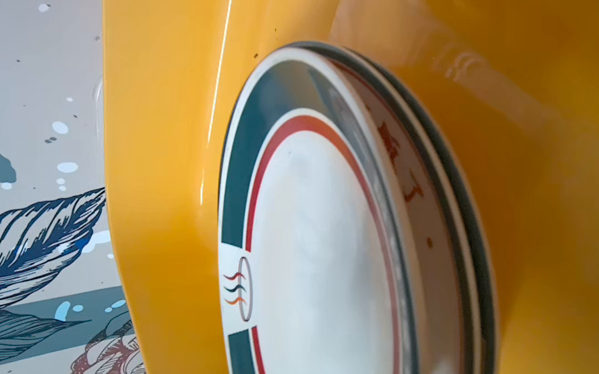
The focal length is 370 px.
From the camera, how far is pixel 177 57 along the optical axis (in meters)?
0.25

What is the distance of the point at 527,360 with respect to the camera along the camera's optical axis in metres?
0.10

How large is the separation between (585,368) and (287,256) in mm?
117

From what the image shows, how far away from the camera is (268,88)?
0.498 ft

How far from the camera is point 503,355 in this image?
0.11m

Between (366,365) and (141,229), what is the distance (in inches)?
8.62

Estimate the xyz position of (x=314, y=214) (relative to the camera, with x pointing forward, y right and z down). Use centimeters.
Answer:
(14.8, 0.7, 1.0)

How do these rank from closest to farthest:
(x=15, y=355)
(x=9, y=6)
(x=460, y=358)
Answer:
(x=460, y=358), (x=9, y=6), (x=15, y=355)

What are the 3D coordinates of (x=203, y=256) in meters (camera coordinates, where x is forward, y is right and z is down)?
(0.291, -0.068, 0.049)

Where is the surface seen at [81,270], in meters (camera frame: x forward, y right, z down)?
(0.467, -0.241, 0.092)

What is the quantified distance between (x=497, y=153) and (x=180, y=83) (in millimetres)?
207

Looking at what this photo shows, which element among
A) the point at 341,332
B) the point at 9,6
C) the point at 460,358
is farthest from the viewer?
the point at 9,6

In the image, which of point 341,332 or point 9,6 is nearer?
point 341,332

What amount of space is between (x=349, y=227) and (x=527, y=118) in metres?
0.06

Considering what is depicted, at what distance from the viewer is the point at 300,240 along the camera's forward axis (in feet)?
0.52

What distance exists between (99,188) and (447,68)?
1.313 ft

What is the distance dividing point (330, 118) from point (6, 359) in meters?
0.54

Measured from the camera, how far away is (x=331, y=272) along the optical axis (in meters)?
0.14

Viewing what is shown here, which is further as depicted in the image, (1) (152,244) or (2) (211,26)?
(1) (152,244)

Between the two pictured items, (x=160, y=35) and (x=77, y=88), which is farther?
(x=77, y=88)

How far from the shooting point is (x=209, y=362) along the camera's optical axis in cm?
23.7

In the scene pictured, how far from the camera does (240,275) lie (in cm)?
19.9

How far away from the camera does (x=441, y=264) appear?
0.09 meters
